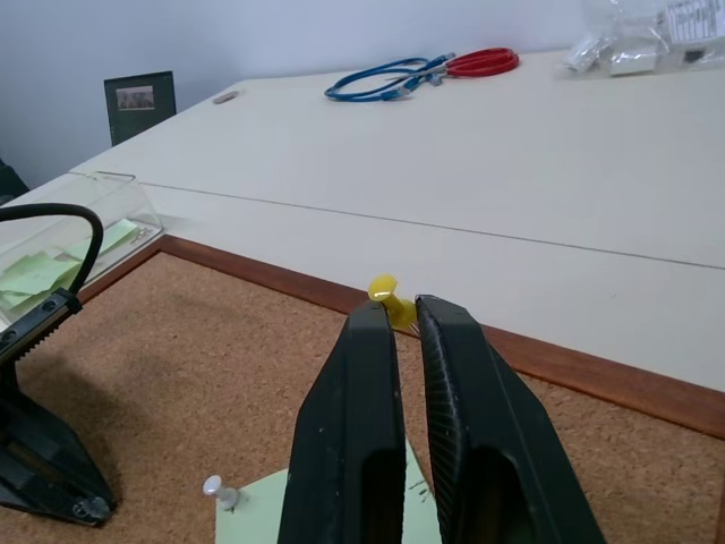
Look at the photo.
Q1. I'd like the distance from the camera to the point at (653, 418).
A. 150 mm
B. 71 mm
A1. A

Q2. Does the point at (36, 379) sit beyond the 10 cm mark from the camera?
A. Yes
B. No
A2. A

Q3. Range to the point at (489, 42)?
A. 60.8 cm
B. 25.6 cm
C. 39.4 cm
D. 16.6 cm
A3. A

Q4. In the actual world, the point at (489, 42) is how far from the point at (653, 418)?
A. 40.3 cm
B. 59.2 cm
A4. B

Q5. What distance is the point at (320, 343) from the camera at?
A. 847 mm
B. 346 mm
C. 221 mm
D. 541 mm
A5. C

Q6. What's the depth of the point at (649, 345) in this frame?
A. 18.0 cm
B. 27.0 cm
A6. A

